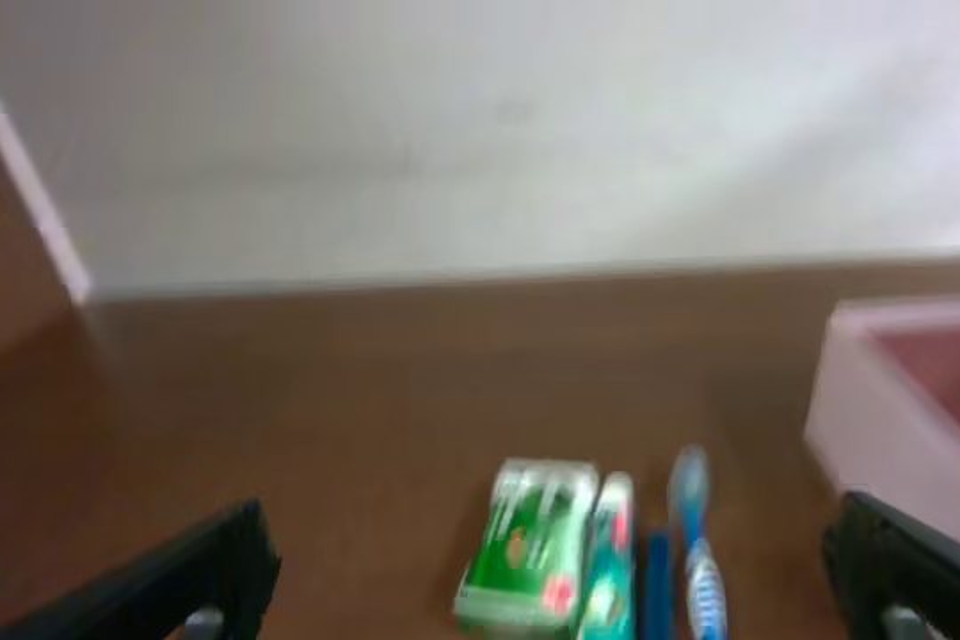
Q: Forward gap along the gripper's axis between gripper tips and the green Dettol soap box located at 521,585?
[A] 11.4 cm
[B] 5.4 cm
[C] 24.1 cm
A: [A] 11.4 cm
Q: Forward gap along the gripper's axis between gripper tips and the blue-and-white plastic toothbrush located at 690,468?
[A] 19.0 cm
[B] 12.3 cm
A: [A] 19.0 cm
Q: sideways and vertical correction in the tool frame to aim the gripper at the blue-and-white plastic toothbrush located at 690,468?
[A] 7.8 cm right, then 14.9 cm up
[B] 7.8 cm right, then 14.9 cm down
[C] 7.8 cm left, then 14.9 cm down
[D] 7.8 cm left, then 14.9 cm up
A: [B] 7.8 cm right, then 14.9 cm down
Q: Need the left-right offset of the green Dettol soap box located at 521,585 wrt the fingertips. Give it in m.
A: 0.015 m left
